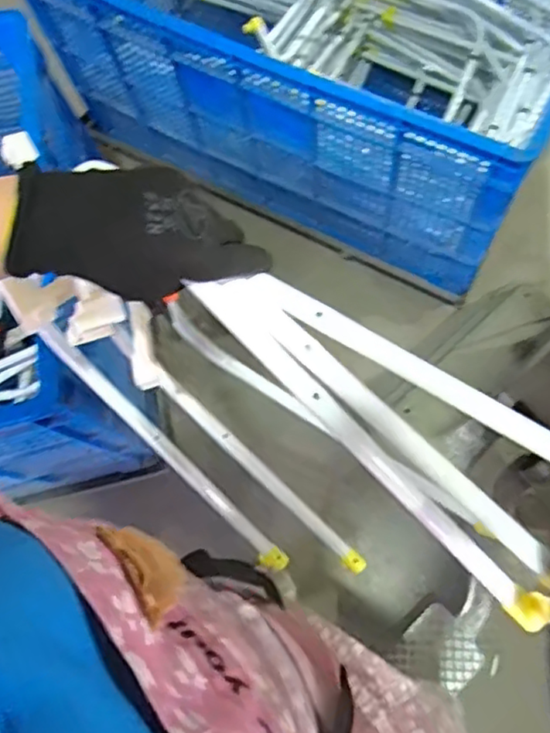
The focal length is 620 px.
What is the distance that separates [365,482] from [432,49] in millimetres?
1045

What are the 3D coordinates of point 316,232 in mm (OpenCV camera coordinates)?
(103, -330, 1485)

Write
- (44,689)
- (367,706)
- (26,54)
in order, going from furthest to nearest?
(26,54), (367,706), (44,689)

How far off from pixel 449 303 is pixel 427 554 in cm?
54.0

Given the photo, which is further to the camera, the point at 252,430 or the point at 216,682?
the point at 252,430

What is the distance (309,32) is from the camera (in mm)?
1286

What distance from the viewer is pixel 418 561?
4.351 feet

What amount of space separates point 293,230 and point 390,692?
1.059m

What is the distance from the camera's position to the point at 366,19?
4.438 feet

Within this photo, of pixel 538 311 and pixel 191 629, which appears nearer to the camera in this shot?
pixel 191 629

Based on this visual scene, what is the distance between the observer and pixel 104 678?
8.42 inches

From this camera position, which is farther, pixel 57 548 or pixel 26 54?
pixel 26 54

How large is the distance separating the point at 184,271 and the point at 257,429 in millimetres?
1048

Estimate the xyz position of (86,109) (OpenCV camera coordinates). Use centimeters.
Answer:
(-45.9, -62.8, 148.0)

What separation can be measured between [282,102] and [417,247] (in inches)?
17.16

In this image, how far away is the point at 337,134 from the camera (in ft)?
3.363

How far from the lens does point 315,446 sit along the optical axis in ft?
4.642

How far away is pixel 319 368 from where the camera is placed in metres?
0.404

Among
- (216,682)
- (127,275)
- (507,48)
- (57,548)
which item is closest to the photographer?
(57,548)

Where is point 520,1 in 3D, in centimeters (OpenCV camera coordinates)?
(55.2, -81.7, 124.5)

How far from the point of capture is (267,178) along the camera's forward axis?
53.58 inches

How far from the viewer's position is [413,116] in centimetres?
88.0

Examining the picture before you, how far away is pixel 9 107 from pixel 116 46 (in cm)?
23.0
